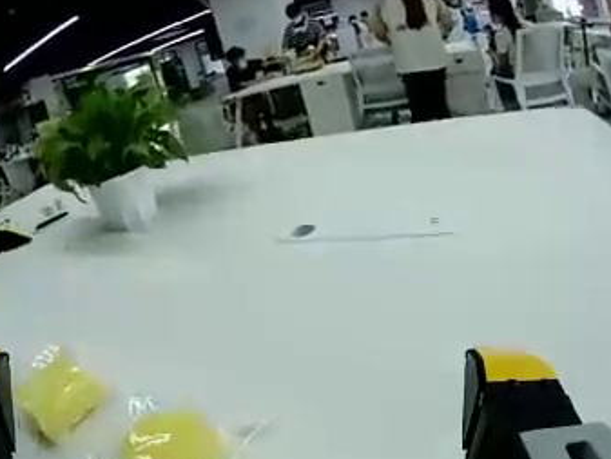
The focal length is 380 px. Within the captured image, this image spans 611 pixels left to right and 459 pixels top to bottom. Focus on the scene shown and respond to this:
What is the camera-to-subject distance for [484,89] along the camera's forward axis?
8.494 ft

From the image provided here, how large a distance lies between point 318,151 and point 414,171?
346mm

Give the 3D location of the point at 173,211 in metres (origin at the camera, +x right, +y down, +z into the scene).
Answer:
(-0.311, -0.040, 0.863)

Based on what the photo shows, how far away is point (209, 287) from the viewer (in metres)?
0.536

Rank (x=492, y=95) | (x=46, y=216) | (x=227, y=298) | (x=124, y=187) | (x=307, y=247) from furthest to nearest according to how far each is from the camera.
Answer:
(x=492, y=95)
(x=46, y=216)
(x=124, y=187)
(x=307, y=247)
(x=227, y=298)

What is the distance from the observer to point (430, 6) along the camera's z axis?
2.148 metres

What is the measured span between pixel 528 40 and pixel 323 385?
2442 millimetres

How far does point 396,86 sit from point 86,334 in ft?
9.795

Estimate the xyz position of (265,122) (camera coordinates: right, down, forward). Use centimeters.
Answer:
(-42.1, -116.5, 403.6)

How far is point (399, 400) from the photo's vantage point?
1.009 feet

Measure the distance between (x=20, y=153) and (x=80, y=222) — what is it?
5.568 meters

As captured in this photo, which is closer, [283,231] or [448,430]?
[448,430]

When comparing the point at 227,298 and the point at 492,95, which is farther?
the point at 492,95

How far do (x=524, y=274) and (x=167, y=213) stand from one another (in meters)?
0.743

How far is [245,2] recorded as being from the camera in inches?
185.47

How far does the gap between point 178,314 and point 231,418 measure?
206 mm

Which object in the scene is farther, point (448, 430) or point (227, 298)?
point (227, 298)

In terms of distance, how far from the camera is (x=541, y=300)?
0.355 meters

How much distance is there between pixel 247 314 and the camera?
1.523 feet

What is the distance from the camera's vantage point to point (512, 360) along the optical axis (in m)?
0.096

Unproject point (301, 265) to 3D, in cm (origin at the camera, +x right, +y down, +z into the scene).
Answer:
(-0.4, 5.1, 54.0)

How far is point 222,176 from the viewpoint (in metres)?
1.014

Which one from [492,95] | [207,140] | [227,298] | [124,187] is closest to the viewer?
[227,298]
